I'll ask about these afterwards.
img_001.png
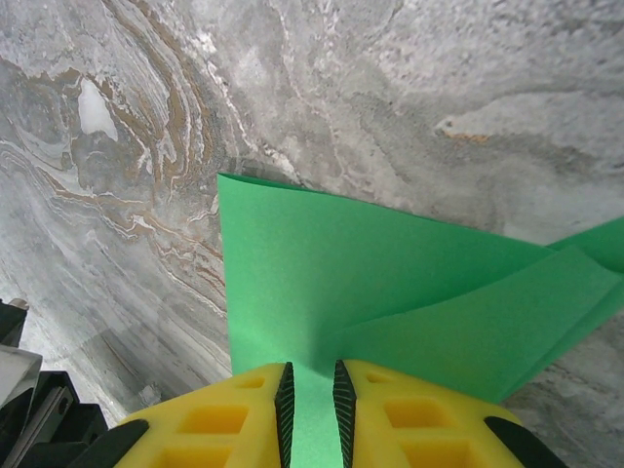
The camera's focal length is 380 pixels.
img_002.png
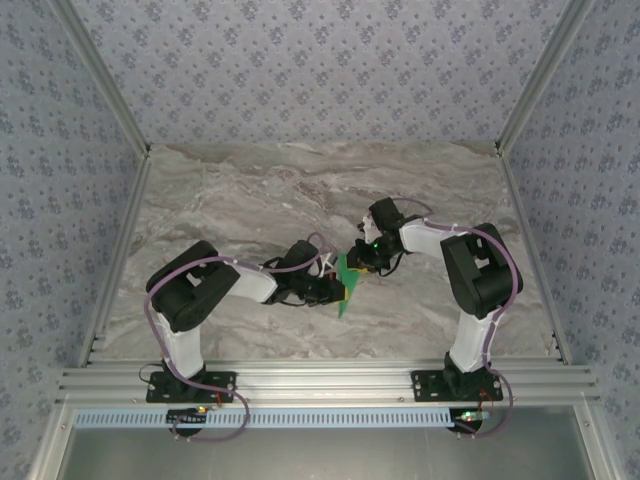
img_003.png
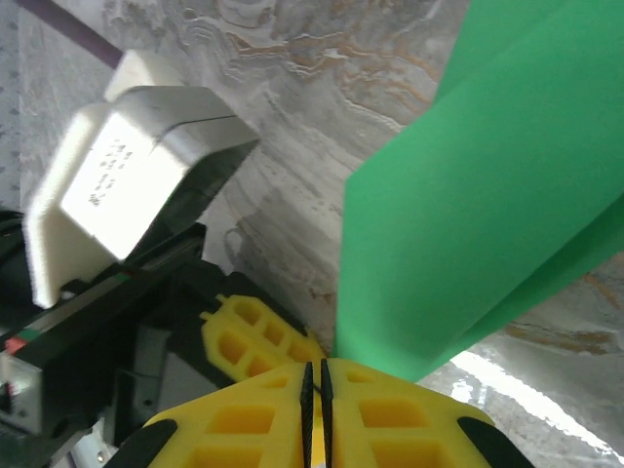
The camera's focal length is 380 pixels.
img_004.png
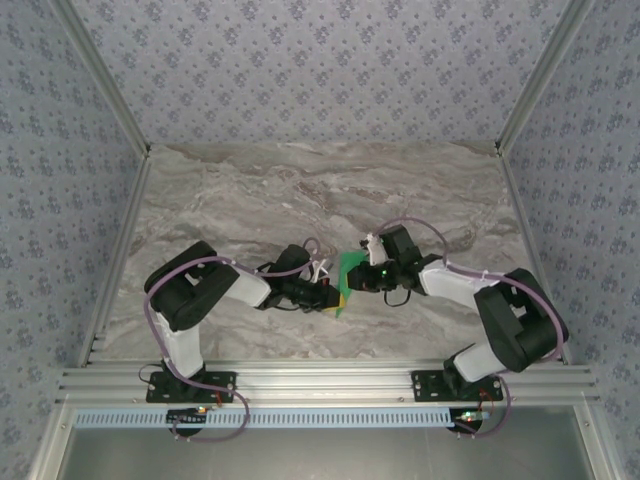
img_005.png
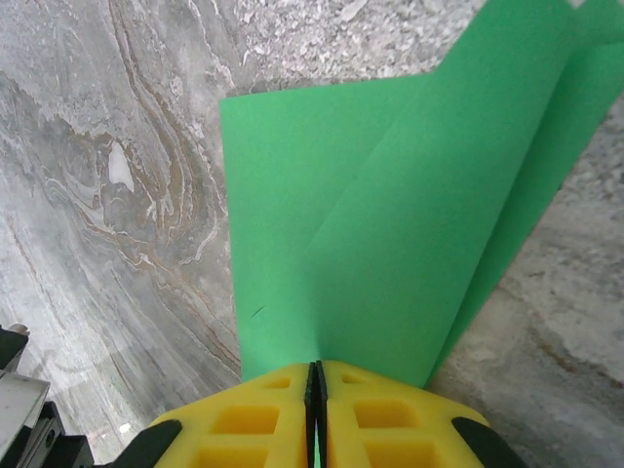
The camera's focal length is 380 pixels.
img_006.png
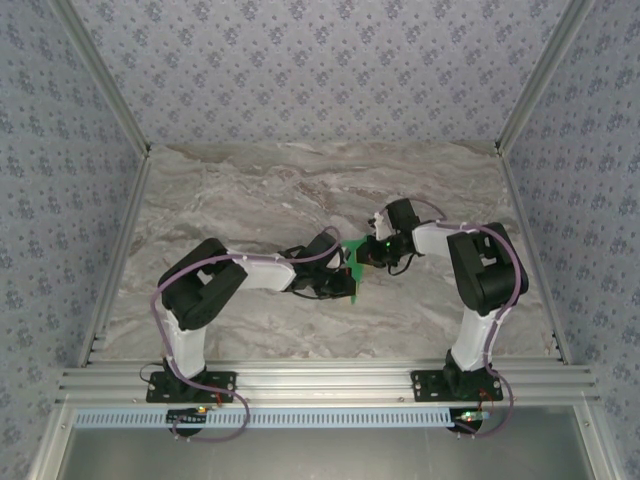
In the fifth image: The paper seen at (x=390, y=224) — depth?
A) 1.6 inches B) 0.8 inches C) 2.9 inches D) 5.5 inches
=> C) 2.9 inches
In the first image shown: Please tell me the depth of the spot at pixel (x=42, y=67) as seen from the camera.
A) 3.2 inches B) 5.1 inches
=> B) 5.1 inches
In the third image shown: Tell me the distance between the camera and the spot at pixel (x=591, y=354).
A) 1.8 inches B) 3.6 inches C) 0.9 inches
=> B) 3.6 inches
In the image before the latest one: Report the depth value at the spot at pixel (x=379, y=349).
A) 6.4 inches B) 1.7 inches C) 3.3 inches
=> C) 3.3 inches
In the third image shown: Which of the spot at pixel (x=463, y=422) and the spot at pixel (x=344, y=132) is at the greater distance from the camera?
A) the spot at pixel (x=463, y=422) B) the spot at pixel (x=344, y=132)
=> B) the spot at pixel (x=344, y=132)
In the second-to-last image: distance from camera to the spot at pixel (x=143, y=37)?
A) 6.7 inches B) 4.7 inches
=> B) 4.7 inches
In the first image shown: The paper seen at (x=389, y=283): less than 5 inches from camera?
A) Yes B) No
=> A) Yes
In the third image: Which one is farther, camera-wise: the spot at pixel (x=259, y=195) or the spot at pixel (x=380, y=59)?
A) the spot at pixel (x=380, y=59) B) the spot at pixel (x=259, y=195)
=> B) the spot at pixel (x=259, y=195)
